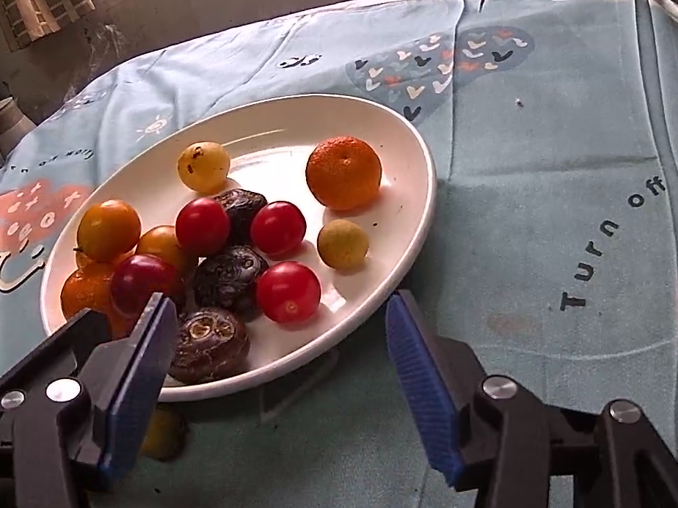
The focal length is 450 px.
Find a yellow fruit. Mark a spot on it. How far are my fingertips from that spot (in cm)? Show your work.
Where the fingertips would meet: at (289, 311), depth ≈ 12.9 cm
Yellow fruit: at (341, 243), depth ≈ 21.9 cm
Forward = object depth − fingertip depth = 21.9 − 12.9 = 9.0 cm
Right of the fingertips ≈ 2.7 cm
Down from the fingertips ≈ -0.9 cm
Straight-line distance = √(forward² + right² + down²) = √(9.0² + 2.7² + (-0.9)²) = 9.4 cm
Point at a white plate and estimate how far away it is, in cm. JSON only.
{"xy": [268, 137], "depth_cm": 35.1}
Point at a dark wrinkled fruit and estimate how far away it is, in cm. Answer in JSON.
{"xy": [210, 342], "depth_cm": 18.6}
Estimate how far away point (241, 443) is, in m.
0.17
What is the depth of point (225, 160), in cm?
32.5
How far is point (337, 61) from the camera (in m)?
0.47
